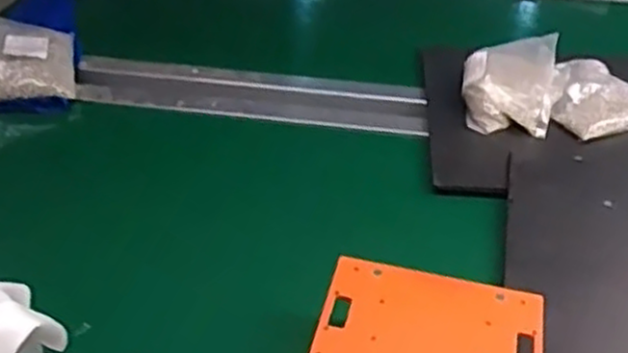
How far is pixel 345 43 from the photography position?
7.000 ft

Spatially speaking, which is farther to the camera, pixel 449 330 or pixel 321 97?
pixel 321 97

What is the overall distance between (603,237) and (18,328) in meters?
0.520

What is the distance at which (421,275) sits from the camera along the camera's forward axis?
1.873ft

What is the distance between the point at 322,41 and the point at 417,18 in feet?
0.897

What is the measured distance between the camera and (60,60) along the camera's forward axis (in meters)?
0.954

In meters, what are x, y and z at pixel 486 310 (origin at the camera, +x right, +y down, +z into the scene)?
(0.129, 0.100, 0.546)

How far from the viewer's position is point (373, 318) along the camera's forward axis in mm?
538

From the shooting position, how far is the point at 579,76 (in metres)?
0.950

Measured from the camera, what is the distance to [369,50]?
215.8cm

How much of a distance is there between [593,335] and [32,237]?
0.767 m

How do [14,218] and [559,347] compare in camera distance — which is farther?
[14,218]

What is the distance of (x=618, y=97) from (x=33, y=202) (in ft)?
2.492

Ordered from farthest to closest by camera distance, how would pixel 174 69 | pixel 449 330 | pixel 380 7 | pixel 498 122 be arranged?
pixel 380 7 > pixel 174 69 > pixel 498 122 > pixel 449 330

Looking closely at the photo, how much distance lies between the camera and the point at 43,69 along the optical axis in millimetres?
933

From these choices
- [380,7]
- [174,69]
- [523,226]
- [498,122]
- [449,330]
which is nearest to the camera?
[449,330]

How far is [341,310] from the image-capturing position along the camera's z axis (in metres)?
0.542

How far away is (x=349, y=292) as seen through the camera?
21.83 inches

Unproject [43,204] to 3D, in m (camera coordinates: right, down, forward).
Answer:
(-0.356, 0.038, 1.017)

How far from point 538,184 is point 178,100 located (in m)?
0.447

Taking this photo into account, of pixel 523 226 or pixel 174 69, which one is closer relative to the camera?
pixel 523 226

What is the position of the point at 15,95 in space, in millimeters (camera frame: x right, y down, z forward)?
(-349, -94, 912)

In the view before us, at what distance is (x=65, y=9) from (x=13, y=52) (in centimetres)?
25.1
